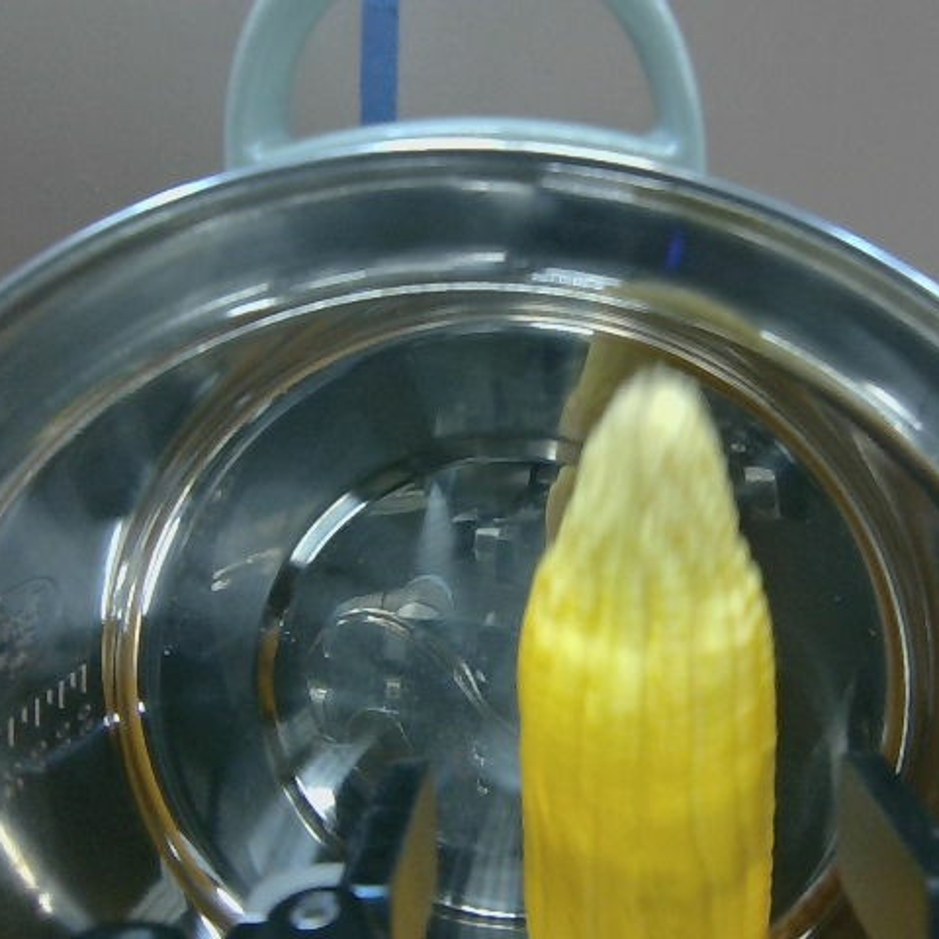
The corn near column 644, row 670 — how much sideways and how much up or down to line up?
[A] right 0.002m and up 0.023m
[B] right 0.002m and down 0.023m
[A] right 0.002m and up 0.023m
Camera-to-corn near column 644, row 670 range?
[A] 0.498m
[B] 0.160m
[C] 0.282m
[B] 0.160m
